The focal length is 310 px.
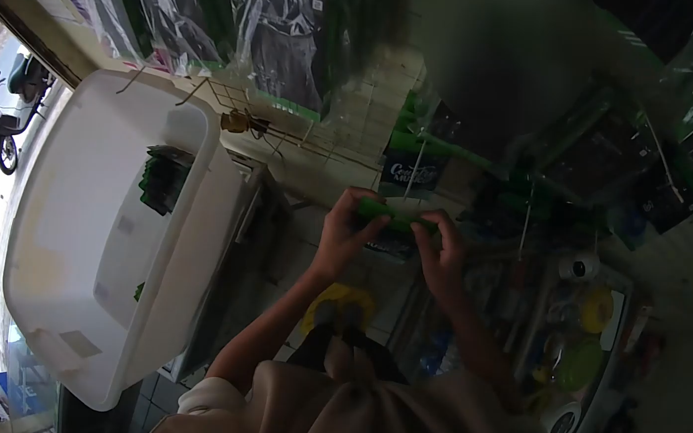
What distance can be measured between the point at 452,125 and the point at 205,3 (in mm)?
302

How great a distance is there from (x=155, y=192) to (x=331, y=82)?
0.753 metres

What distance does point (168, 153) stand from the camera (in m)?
0.811

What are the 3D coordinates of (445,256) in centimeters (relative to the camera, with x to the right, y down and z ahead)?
(11.7, 4.8, 34.5)

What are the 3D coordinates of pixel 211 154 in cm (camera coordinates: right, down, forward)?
(-23.6, -10.6, 48.7)

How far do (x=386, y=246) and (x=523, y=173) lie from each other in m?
0.219

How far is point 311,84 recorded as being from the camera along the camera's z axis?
0.277 meters

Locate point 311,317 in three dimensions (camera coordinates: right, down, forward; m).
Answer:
(-0.144, 0.436, 1.261)

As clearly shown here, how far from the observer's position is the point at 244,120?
0.814 m

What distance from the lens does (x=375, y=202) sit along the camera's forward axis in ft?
1.148

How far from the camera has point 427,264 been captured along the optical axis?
0.356m

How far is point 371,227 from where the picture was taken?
1.178 ft

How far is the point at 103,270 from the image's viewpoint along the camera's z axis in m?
0.774

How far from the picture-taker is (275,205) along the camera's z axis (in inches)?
47.02

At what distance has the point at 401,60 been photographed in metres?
0.410
